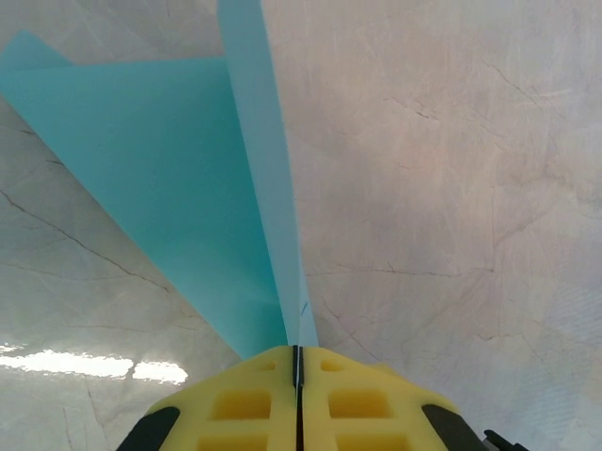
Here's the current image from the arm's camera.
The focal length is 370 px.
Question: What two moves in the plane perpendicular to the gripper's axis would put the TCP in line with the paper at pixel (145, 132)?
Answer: 4.9 cm left; 4.8 cm up

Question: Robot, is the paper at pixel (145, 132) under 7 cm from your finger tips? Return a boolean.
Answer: False

